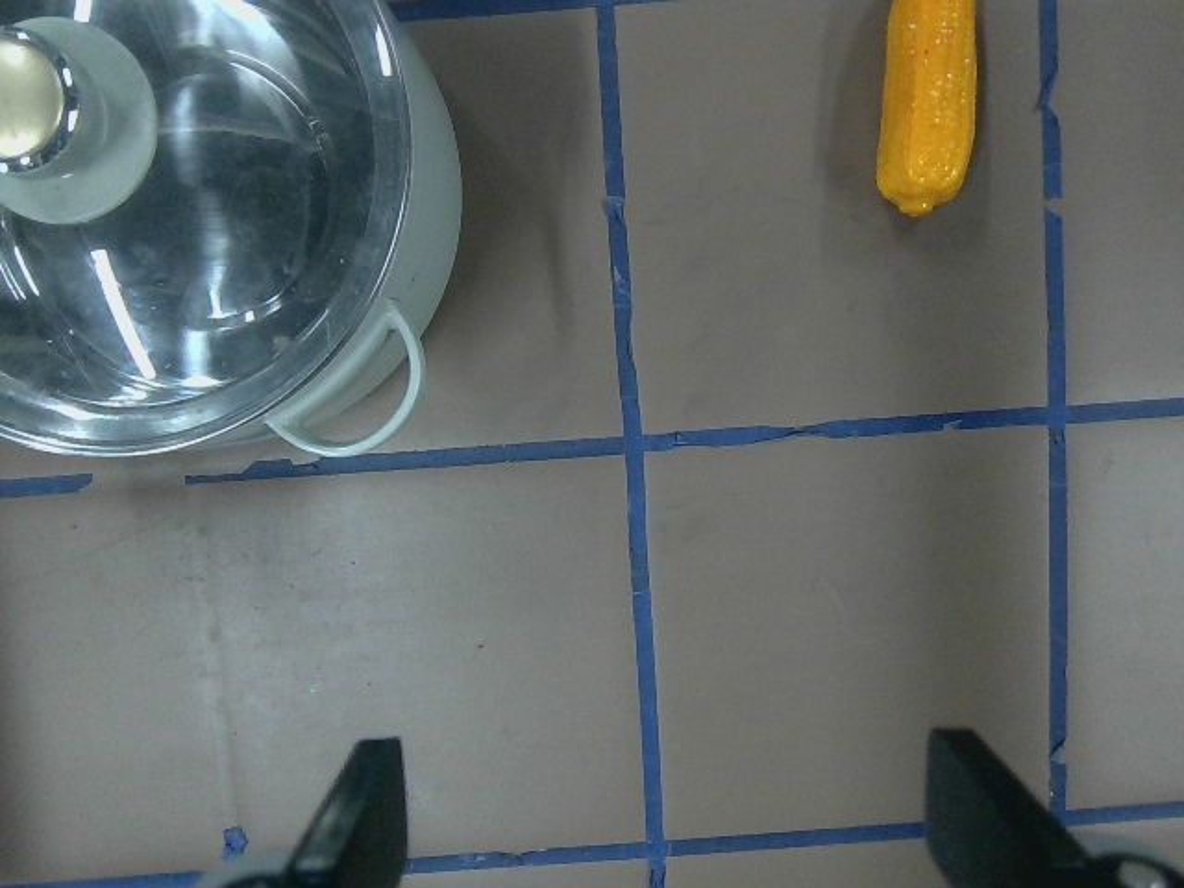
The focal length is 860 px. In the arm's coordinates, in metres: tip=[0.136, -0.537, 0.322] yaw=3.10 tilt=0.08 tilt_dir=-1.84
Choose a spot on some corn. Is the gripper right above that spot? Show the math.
Corn: pixel (931, 78)
Going straight down, the gripper lands at: (613, 535)
Error right in the picture ≈ 0.160 m
Error up in the picture ≈ 0.226 m
Picture right, in the arm's axes = (cos(yaw), sin(yaw)) = (cos(3.10), sin(3.10)) = (-0.999, 0.042)
Picture up, in the arm's axes = (-sin(yaw), cos(yaw)) = (-0.042, -0.999)
Move = error right × picture right + error up × picture up = 0.160 × (-0.999, 0.042) + 0.226 × (-0.042, -0.999) = (-0.169, -0.219) m
Goal = tip + move = (0.136, -0.537) + (-0.169, -0.219) = (-0.033, -0.756) m
Length of the move = √((-0.169)² + (-0.219)²) = 0.277 m
Lined up (within 0.02 m)? 0.277 ≥ 0.02, so no
